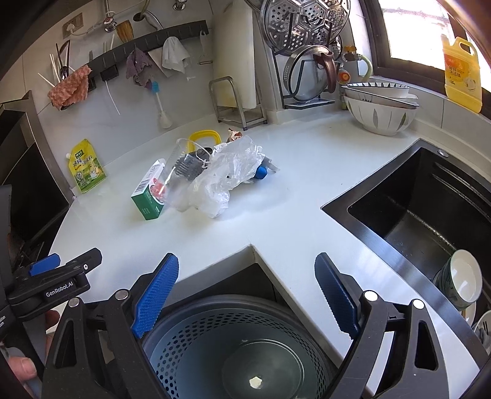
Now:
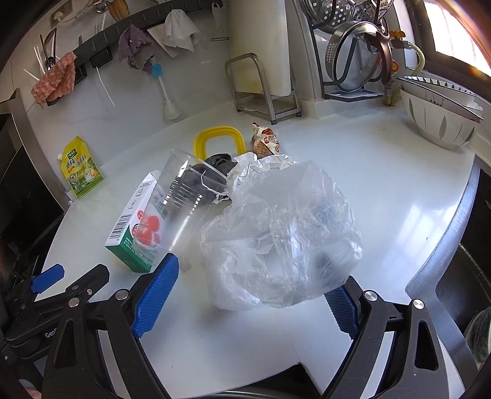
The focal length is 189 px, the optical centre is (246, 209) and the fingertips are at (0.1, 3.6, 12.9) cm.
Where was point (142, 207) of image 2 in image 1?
[156, 176]
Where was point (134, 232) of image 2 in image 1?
[151, 189]
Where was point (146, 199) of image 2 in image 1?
[158, 172]
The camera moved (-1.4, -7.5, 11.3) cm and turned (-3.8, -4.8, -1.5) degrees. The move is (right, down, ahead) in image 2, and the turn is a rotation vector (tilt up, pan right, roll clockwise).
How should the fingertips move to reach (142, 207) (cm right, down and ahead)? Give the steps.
Match in image 1: (156, 176)
Lens distortion: too large to triangulate
Depth ≈ 18.0 cm
Right of the camera ≈ -11.0 cm
Down from the camera ≈ -0.2 cm
From the fingertips = (right, down, depth) - fingertips = (-11.0, -0.2, 18.0) - (0.1, 3.6, 12.9) = (-11.1, -3.8, 5.1) cm
Would closing now pinch that exact spot? no
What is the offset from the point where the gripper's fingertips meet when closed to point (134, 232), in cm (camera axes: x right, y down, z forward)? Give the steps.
Match in image 1: (151, 189)
Lens distortion: too large to triangulate
Depth ≈ 16.2 cm
Right of the camera ≈ -11.0 cm
Down from the camera ≈ 2.3 cm
From the fingertips = (right, down, depth) - fingertips = (-11.0, 2.3, 16.2) - (0.1, 3.6, 12.9) = (-11.1, -1.3, 3.3) cm
Would closing now pinch that exact spot? no
